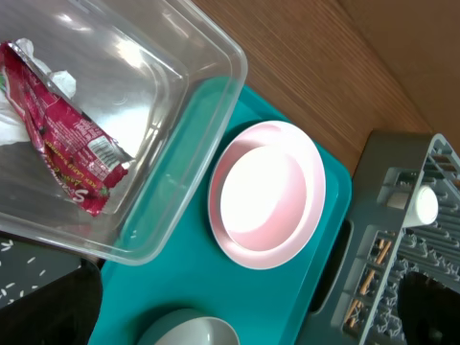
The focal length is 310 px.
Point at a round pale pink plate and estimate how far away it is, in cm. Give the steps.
Pixel: (279, 134)
Endpoints: (266, 122), (266, 268)
Size in the image = 268 − 122 = 146 px
Physical size ≈ 18.4 cm
Depth = focal length × physical size / size in the image = 310 × 18.4 / 146 = 39.1 cm
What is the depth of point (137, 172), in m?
0.306
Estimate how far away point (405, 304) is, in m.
0.092
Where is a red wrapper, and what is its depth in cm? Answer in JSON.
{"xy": [79, 149], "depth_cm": 25.8}
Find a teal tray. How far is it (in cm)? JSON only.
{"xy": [191, 278], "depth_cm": 35.8}
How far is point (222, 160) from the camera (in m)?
0.356
